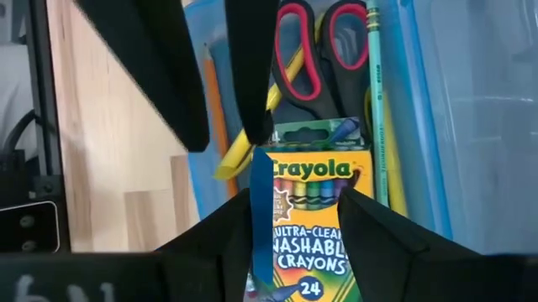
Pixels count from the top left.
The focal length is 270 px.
1. in the photo, which way should the gripper shift sideways to get in line with the yellow pencil at [237, 156]?
Left.
2. For the yellow-green Crayola crayon box at [313, 226] to end up at the orange pencil at [217, 109], does it shift right or left?
Left.
3. Would a 5 centimeters advance of the gripper leave its fingertips short of the spot where they're even with the orange pencil at [217, 109]? (yes/no)
Yes.
